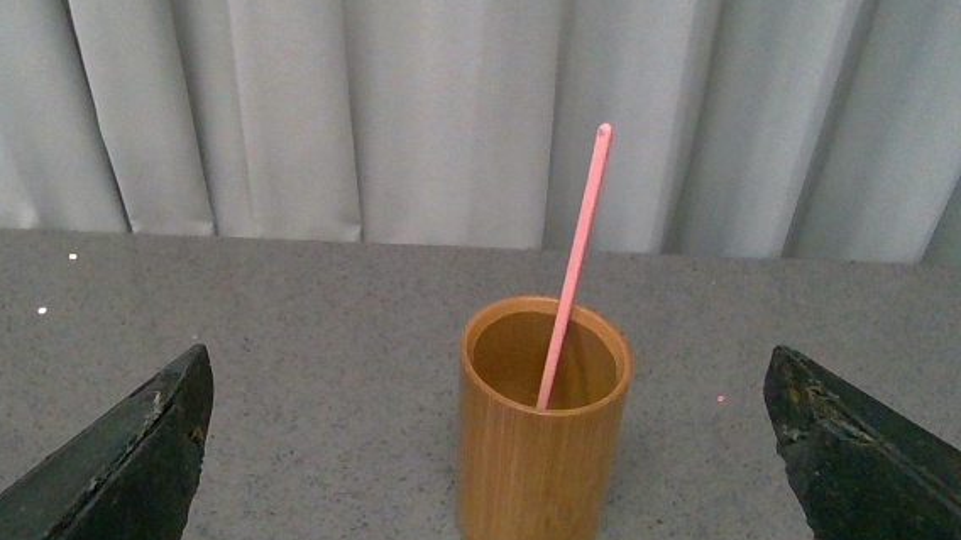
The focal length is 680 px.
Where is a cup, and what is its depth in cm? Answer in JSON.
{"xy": [533, 466], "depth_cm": 31.1}
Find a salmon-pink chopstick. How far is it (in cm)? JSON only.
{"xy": [601, 144], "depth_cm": 33.8}
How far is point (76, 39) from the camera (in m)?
0.554
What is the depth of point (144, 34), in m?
0.537
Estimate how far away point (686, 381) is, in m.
0.484
